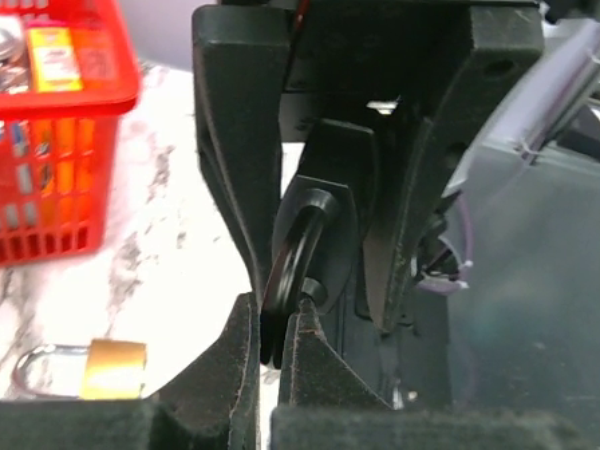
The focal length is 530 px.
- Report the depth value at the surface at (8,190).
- about 42.2 centimeters
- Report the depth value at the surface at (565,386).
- about 59.4 centimeters
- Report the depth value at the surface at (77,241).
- about 51.2 centimeters
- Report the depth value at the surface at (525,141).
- about 84.8 centimeters
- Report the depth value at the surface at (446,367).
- about 56.9 centimeters
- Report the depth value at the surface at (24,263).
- about 52.0 centimeters
